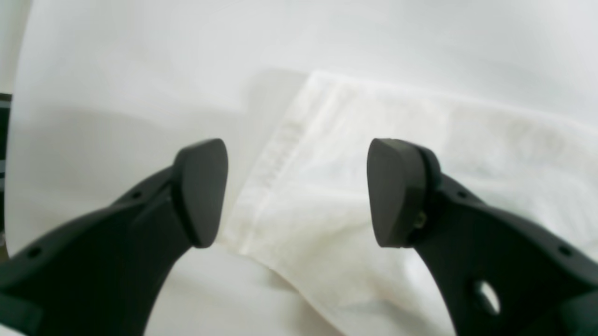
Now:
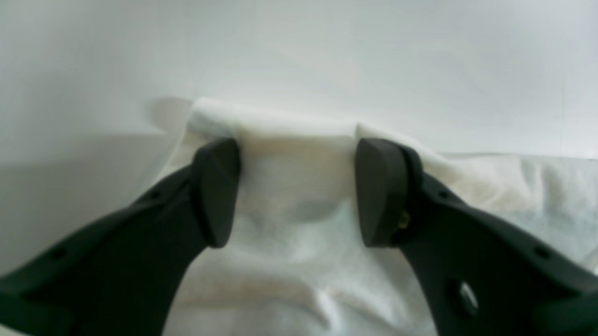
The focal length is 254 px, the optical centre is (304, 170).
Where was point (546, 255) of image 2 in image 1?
on the gripper
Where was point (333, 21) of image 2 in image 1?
out of view
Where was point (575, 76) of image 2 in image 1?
out of view
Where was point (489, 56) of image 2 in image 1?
out of view
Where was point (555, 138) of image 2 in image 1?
out of view
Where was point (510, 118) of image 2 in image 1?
out of view
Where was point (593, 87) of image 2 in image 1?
out of view
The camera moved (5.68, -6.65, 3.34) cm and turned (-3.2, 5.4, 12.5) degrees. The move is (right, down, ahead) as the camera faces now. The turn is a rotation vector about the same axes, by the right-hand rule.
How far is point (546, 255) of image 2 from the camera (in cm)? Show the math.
In image 1: it moves with the camera, so can't triangulate
Estimated depth ≈ 5.2 cm
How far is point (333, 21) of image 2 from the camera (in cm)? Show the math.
In image 1: out of view, so can't triangulate
Estimated depth ≈ 11.9 cm
